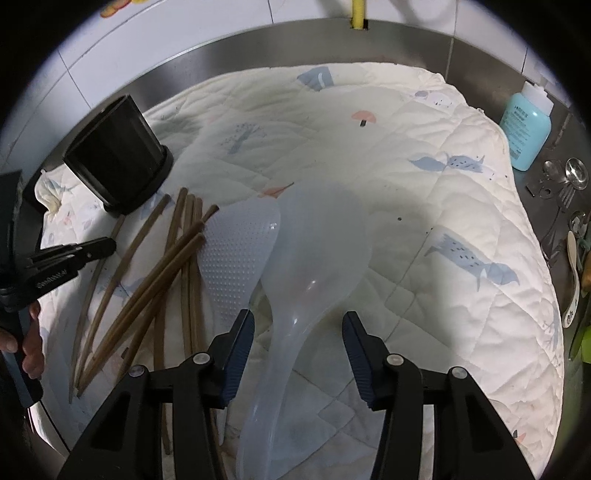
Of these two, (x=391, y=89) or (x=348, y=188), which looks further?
(x=391, y=89)

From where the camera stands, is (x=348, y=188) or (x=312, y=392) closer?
(x=312, y=392)

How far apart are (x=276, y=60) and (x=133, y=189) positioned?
0.255 metres

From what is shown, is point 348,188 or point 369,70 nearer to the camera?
point 348,188

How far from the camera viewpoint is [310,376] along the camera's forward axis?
118 mm

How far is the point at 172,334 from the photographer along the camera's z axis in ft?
0.459

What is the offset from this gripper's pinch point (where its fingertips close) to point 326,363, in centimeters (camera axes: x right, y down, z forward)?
(1.6, 2.6, -0.9)

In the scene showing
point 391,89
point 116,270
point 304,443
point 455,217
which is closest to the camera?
point 304,443

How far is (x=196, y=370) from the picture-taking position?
0.217 ft

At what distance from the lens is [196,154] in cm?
22.9

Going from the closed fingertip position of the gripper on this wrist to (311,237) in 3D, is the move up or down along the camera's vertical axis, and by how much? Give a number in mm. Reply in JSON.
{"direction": "up", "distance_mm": 48}

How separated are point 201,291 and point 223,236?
4.2 cm

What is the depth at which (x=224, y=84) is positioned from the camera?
0.784ft

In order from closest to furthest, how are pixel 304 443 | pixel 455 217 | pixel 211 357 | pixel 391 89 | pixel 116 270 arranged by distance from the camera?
pixel 211 357 → pixel 304 443 → pixel 455 217 → pixel 116 270 → pixel 391 89

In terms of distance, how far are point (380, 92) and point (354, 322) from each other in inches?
11.47

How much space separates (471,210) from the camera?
5.81 inches

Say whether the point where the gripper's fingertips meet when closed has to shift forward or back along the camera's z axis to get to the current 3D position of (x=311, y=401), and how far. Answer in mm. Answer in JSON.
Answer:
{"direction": "back", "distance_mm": 18}

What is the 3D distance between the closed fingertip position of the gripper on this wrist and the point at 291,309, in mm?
6

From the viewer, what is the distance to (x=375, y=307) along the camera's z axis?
0.130 meters

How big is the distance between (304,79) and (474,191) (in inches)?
9.72

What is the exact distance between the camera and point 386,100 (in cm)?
22.1

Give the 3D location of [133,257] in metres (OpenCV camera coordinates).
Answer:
(-0.158, 0.002, 0.177)

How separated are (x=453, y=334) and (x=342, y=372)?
76 millimetres

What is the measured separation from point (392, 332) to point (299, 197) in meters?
0.117

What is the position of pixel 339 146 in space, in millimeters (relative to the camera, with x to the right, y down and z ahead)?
(41, -105, 198)

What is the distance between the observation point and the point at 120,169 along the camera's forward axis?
0.167 meters

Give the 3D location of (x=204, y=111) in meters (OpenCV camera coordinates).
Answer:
(-0.132, -0.207, 0.258)
